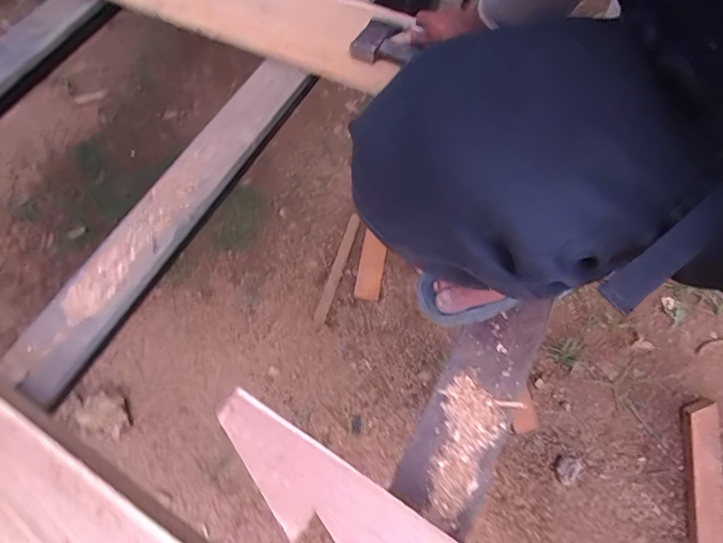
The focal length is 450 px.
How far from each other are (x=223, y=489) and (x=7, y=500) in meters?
0.844

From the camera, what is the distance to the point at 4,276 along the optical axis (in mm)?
1420

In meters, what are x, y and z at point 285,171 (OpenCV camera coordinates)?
(-0.275, -0.358, 1.594)

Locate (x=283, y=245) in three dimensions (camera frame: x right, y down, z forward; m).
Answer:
(-0.265, -0.088, 1.490)

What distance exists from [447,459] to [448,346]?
0.866 meters

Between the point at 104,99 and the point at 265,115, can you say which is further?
the point at 104,99

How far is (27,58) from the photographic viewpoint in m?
0.749

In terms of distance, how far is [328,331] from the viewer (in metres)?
1.368

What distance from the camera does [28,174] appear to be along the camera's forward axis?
1.500 metres

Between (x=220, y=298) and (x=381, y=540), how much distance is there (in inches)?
45.06

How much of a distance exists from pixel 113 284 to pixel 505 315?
1.705 feet

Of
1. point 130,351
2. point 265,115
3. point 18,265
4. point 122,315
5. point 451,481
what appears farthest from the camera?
point 18,265

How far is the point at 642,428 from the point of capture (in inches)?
51.58

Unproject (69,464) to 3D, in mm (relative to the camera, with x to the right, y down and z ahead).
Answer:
(-280, 184, 415)

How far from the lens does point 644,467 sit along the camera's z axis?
4.137 feet

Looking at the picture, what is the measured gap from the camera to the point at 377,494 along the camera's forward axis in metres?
0.394

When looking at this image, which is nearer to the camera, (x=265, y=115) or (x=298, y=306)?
(x=265, y=115)

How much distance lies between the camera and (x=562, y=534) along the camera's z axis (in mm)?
1167

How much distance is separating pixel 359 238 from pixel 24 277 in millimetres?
1071

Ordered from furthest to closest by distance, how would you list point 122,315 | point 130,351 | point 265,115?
point 130,351
point 265,115
point 122,315

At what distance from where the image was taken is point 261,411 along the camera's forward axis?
419mm

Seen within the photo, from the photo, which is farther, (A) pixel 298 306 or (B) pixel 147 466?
(A) pixel 298 306

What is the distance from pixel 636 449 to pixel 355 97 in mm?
1471
